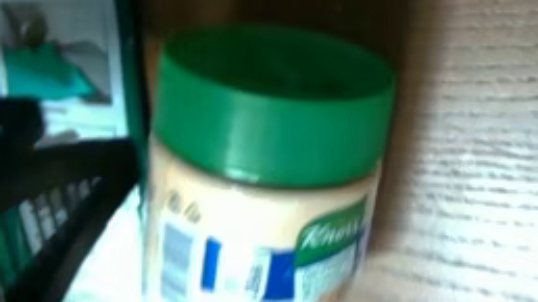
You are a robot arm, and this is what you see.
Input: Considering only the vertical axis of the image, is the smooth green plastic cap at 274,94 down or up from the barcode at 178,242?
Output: up
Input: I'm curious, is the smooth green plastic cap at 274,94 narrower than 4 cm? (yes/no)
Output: No
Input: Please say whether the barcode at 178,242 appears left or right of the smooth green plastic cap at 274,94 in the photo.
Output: left
